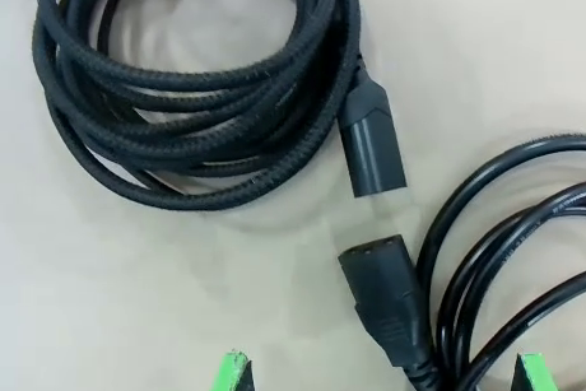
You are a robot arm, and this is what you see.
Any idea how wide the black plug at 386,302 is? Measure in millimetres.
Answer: 23 millimetres
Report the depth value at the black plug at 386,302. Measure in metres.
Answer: It's about 0.154 metres away.
